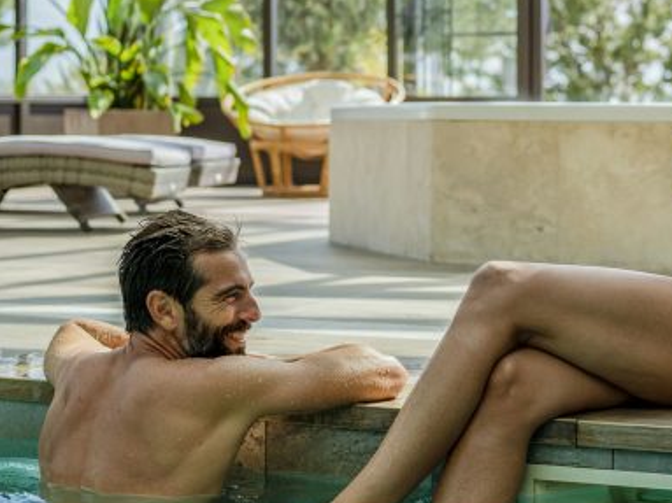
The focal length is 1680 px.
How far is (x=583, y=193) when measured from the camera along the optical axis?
623cm

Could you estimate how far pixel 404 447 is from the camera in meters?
2.71

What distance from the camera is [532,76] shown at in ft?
39.7

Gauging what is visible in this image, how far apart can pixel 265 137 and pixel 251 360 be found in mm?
8723

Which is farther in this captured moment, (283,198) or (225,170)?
(283,198)

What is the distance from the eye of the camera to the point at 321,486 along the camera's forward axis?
9.97ft

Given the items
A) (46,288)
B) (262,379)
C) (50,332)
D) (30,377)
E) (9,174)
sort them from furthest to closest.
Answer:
1. (9,174)
2. (46,288)
3. (50,332)
4. (30,377)
5. (262,379)

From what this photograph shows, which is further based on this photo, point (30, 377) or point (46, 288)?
point (46, 288)

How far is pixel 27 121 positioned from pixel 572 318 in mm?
10022

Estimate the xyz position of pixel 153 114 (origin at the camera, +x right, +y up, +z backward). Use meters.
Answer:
(-1.11, 0.84, -10.48)

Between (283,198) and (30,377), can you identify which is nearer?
(30,377)

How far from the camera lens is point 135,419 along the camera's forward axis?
292 centimetres

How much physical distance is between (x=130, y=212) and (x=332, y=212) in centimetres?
210

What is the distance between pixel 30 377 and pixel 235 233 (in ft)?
2.17

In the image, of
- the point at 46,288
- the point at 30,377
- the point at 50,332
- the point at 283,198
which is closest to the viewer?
the point at 30,377

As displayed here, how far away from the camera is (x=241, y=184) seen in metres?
13.3

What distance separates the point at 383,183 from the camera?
6.91 m

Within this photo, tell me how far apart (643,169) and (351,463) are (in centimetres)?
338

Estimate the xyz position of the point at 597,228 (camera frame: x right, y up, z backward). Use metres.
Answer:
(0.97, 0.08, -6.21)

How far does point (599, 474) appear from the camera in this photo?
8.97 ft

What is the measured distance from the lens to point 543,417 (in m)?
2.75

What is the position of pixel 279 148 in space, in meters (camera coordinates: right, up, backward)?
(-0.38, 0.71, -11.60)

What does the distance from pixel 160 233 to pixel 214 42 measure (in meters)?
7.97
